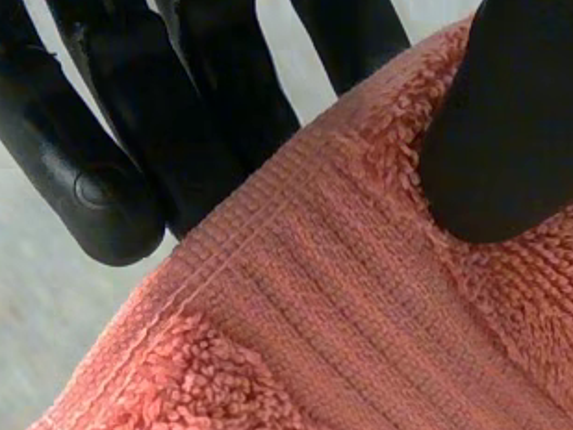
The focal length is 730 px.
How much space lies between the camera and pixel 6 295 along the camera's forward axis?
55.1 cm

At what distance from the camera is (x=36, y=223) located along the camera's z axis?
22.16 inches

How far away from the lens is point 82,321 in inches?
22.27

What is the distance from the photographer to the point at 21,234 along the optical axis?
0.56 m
